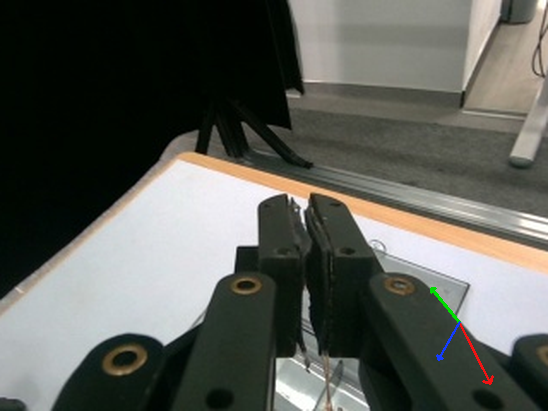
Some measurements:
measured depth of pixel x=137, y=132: 1.38 m
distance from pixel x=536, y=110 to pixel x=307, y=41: 1.01 m
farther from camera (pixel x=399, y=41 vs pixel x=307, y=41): Pixel x=307, y=41
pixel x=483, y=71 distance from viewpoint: 1.76 m
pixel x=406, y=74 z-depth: 1.63 m
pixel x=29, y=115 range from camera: 1.05 m
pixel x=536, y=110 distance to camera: 1.43 m
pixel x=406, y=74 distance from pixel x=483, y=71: 0.43 m
